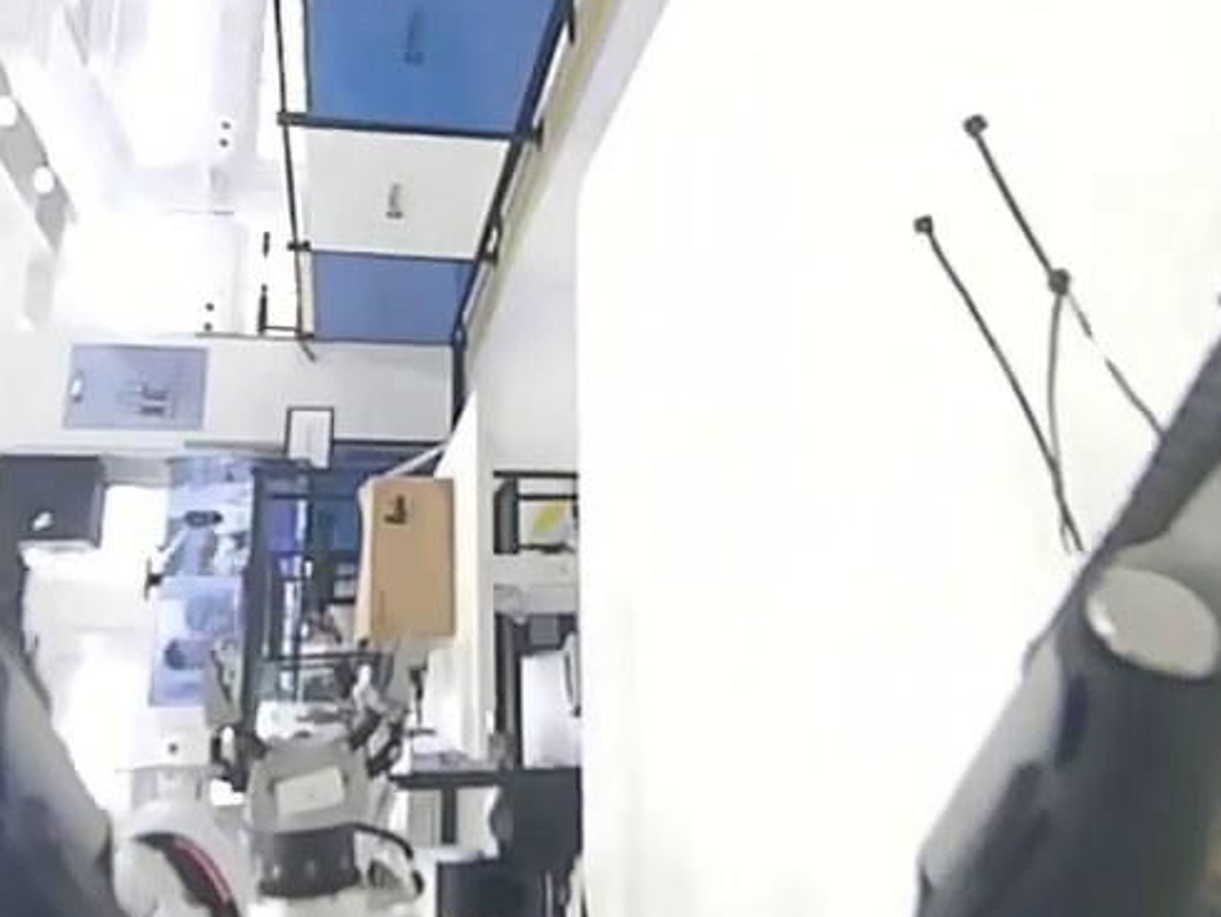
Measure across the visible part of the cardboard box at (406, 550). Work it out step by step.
True size ≈ 27.6 cm
Edge pixels: (406, 477), (406, 641)
Size in the image = 641 - 477 = 164 px
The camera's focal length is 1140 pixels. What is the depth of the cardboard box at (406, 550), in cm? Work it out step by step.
Depth = focal length × true size / size in the image = 1140 × 27.6 / 164 = 191.9 cm
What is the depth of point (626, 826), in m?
0.75
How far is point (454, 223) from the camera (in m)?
4.55
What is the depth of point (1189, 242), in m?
0.27
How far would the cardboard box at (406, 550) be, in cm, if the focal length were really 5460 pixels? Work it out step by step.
Depth = focal length × true size / size in the image = 5460 × 27.6 / 164 = 918.9 cm
